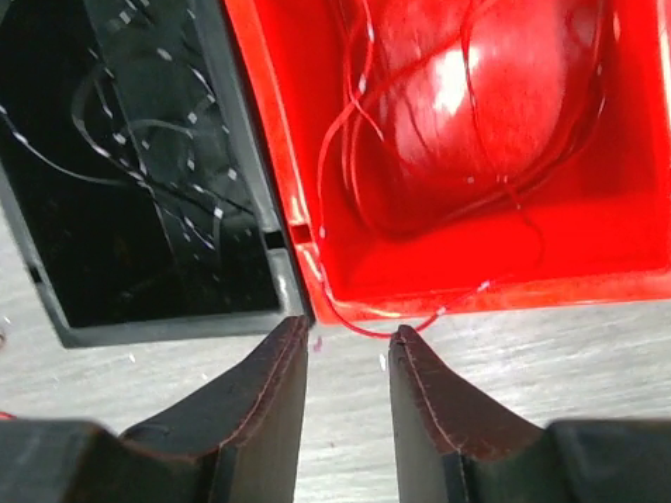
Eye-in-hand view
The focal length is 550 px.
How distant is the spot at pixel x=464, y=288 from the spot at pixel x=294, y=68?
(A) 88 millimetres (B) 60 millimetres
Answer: A
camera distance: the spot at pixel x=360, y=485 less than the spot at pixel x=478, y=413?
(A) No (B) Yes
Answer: A
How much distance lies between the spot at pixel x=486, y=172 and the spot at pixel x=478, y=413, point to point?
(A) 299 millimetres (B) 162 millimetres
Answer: B
